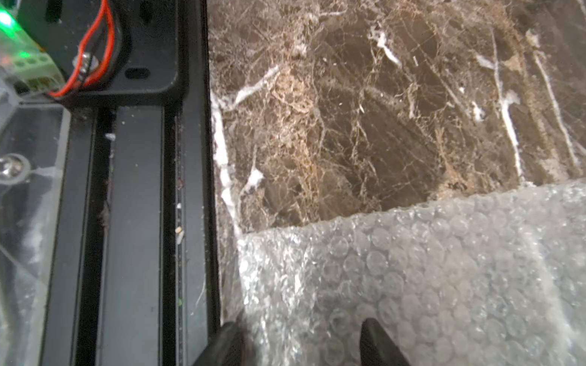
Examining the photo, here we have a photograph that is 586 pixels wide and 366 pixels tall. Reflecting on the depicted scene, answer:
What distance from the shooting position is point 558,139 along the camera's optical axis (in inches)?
6.21

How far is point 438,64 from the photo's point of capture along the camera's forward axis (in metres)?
0.17

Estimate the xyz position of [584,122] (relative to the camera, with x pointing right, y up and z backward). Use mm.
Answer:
(197, 38, -166)

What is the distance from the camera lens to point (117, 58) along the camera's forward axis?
4.68 inches

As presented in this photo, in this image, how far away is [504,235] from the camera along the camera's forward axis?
0.427 feet

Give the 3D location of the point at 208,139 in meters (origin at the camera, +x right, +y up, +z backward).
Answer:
(-0.043, 0.021, -0.130)

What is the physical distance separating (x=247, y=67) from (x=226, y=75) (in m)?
0.01

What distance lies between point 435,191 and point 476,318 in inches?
2.33

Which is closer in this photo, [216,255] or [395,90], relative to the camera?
[216,255]

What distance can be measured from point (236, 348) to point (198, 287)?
1.13 inches

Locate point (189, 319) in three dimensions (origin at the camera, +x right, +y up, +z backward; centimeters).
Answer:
(-4.2, -5.2, -10.1)

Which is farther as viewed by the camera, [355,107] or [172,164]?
[355,107]

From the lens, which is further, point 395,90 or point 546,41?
point 546,41

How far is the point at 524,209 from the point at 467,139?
0.05m

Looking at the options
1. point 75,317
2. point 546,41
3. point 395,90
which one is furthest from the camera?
point 546,41

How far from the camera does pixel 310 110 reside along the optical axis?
141 millimetres

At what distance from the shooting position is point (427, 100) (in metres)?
0.15

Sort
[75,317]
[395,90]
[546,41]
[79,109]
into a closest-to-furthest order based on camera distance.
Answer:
1. [75,317]
2. [79,109]
3. [395,90]
4. [546,41]

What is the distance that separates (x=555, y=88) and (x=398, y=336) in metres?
0.20

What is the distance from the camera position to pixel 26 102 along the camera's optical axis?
11.5 cm

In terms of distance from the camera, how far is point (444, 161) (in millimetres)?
141

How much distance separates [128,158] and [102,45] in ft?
0.16

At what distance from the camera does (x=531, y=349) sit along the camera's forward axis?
0.369ft
